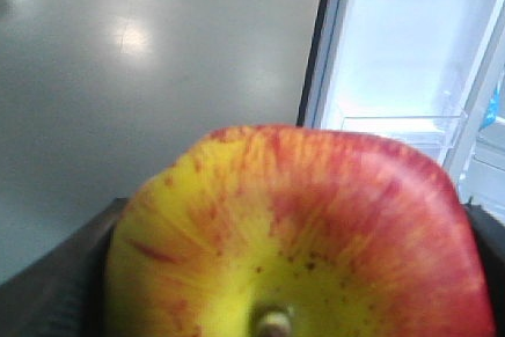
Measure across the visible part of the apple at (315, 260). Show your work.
Real size ≈ 6.0 cm
Opposite edges: (107, 260), (478, 260)
Size in the image = 478 - 107 = 371 px
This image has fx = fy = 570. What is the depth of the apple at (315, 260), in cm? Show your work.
Distance from the camera = focal length × real size / size in the image = 570 × 6.0 / 371 = 9.2 cm
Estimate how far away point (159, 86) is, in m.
2.49
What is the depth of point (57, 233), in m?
1.73
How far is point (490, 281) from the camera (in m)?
0.09
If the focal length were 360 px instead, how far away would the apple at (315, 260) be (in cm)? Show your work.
Distance from the camera = focal length × real size / size in the image = 360 × 6.0 / 371 = 5.8 cm
